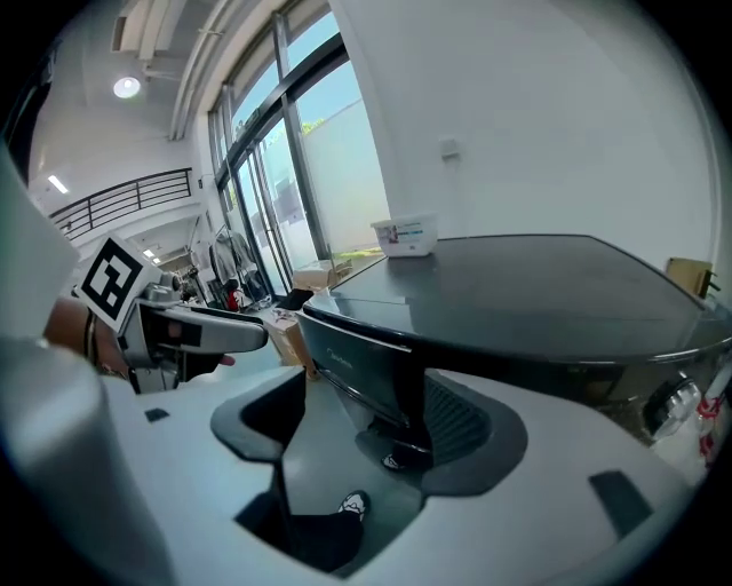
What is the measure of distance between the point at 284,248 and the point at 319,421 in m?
1.993

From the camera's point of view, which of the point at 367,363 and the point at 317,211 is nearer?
the point at 367,363

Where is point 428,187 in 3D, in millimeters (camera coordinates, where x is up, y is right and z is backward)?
(504, 316, -775)

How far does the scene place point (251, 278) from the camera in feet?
8.359

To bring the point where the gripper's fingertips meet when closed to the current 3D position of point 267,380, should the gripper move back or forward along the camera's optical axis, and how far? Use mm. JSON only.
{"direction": "back", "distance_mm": 41}

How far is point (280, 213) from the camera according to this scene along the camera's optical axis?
1.897 m

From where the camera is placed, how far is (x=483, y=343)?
0.109 metres

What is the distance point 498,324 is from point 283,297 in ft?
9.552

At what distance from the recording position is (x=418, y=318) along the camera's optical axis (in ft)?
0.536

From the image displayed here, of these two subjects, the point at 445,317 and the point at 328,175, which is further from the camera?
the point at 328,175

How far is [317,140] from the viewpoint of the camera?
1.252 meters

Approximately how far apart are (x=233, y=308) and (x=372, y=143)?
3.282m

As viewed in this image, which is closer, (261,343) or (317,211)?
(261,343)

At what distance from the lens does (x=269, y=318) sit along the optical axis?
1.128 metres

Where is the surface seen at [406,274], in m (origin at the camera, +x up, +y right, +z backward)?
(0.022, 0.071, -0.295)

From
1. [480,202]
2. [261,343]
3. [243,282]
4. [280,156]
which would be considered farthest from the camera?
[243,282]

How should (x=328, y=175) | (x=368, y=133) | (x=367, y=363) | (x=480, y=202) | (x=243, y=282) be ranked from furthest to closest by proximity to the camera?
(x=243, y=282) → (x=328, y=175) → (x=368, y=133) → (x=480, y=202) → (x=367, y=363)

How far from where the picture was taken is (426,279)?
0.250 meters

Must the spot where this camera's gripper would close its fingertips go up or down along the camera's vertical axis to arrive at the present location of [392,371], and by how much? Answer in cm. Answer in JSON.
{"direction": "down", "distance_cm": 2.7}

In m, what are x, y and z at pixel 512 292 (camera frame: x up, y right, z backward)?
(-0.006, 0.162, -0.156)

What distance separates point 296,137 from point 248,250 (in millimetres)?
1970

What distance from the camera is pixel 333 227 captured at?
5.068 feet

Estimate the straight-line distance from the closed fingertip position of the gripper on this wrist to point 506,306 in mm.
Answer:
150

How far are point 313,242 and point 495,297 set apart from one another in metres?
1.754

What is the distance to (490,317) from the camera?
0.133m

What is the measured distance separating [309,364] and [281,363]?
19.81 inches

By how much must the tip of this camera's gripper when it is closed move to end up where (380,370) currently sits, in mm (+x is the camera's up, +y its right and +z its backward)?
(-31, 21, -57)
